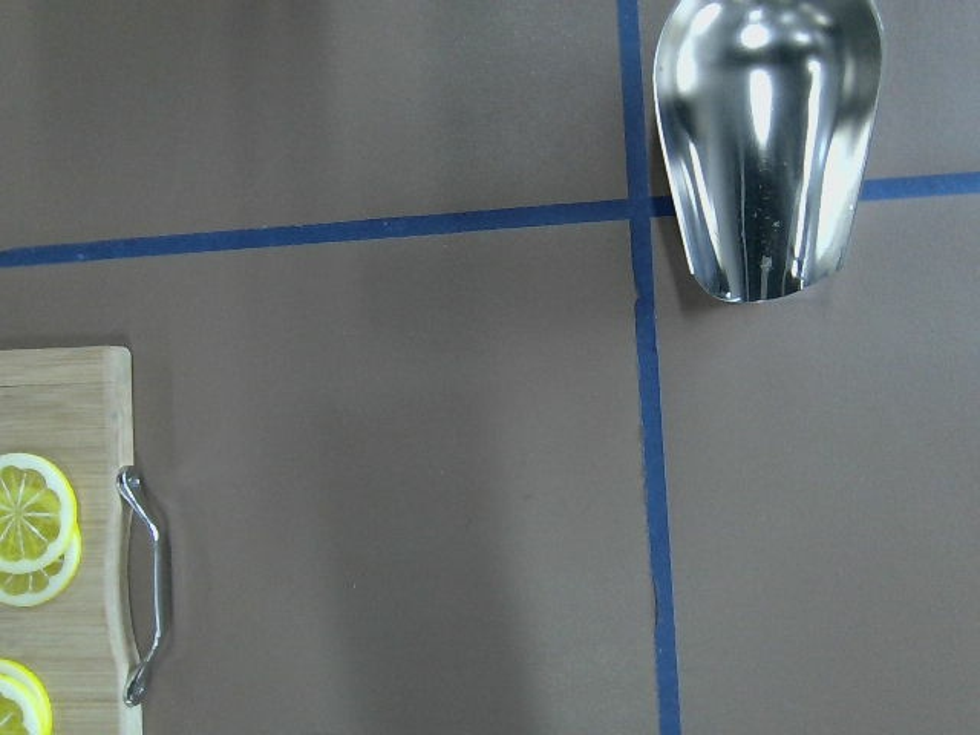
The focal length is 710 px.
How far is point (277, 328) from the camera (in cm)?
36.0
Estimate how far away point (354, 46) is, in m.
0.36
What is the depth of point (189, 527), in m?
0.36
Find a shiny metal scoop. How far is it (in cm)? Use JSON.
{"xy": [763, 83], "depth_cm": 31.7}
